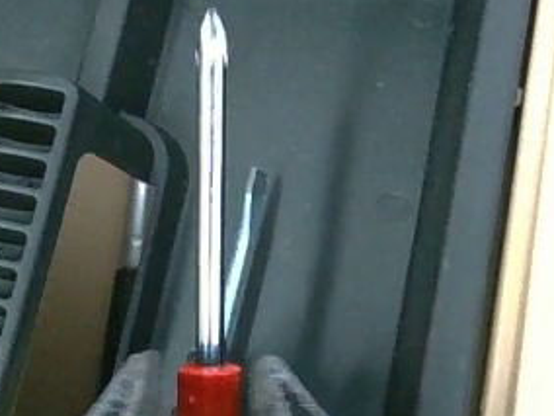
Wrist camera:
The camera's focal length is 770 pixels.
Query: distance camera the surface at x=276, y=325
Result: Depth: 19.1 centimetres.
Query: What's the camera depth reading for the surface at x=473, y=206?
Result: It's 14.5 centimetres away.
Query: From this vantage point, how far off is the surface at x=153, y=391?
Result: The depth is 12.2 centimetres.
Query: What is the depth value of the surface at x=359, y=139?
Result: The depth is 20.4 centimetres.
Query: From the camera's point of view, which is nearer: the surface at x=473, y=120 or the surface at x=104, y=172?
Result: The surface at x=473, y=120 is closest.
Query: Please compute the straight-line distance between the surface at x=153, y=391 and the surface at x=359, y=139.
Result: Somewhere around 10.3 centimetres.
